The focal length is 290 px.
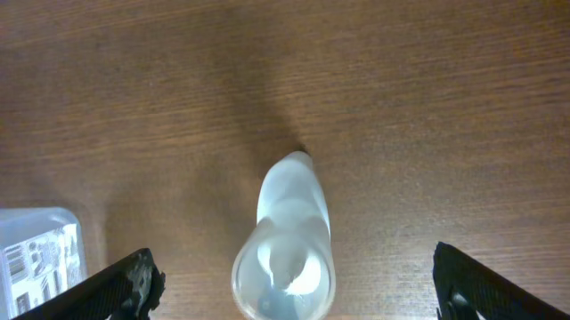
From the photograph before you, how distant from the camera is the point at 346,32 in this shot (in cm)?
21.0

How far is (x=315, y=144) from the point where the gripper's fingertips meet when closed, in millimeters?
134

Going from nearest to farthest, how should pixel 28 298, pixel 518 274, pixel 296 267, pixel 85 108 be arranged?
pixel 296 267 → pixel 28 298 → pixel 518 274 → pixel 85 108

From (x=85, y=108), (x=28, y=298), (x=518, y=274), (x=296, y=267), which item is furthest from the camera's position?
(x=85, y=108)

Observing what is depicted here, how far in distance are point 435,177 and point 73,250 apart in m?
0.285

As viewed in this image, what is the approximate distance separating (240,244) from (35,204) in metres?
0.183

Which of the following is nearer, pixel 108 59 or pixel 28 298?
pixel 28 298

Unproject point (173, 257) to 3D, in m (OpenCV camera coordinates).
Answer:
(-0.090, 0.081, 0.236)

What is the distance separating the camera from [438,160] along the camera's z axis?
0.688 ft

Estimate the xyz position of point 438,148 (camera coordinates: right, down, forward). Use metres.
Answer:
(0.114, -0.007, 0.209)

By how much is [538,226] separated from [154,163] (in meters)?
0.292

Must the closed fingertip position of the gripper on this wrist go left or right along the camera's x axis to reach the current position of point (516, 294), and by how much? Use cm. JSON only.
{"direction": "right", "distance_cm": 5.2}

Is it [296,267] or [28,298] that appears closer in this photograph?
[296,267]

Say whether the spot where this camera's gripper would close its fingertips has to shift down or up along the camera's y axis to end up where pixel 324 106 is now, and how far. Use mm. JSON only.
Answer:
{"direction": "up", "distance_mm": 74}

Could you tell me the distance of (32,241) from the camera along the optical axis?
193 mm

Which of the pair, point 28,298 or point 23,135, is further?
point 23,135

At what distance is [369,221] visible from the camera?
218 mm

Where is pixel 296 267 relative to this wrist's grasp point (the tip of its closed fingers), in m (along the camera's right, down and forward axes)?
(0.005, 0.002, 0.003)

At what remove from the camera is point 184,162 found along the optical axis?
0.753ft

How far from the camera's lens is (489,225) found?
0.686 feet

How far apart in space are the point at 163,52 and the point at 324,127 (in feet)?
0.455

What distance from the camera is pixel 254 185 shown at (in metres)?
0.225

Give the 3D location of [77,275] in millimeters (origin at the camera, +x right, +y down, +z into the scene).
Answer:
(-165, 94, 231)

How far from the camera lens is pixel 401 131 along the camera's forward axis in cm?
21.1

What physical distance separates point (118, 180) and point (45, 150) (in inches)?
2.76

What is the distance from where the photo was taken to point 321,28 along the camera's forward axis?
0.695ft

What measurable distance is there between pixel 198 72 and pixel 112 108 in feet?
0.254
